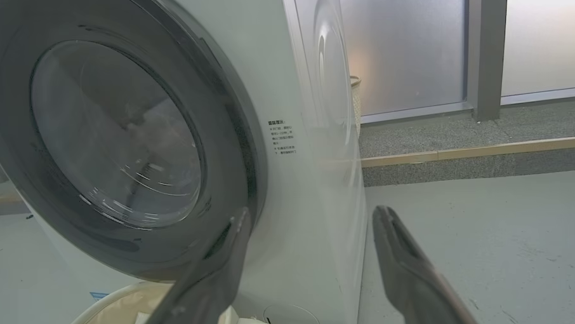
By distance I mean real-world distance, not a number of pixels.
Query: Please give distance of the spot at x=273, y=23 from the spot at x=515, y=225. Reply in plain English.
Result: Straight line: 83.4 centimetres.
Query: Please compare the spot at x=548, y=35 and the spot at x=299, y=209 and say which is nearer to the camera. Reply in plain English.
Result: It's the spot at x=299, y=209.
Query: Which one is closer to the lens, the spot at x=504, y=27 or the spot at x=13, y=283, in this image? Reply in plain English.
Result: The spot at x=504, y=27.
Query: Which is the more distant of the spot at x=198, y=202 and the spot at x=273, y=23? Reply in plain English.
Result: The spot at x=198, y=202 sits farther back.
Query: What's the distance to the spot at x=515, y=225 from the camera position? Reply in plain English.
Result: 79.3 centimetres from the camera.
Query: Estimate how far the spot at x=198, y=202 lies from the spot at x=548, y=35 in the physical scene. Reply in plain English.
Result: They're about 133.8 centimetres apart.
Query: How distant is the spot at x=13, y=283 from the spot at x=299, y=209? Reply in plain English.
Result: About 130.1 centimetres apart.
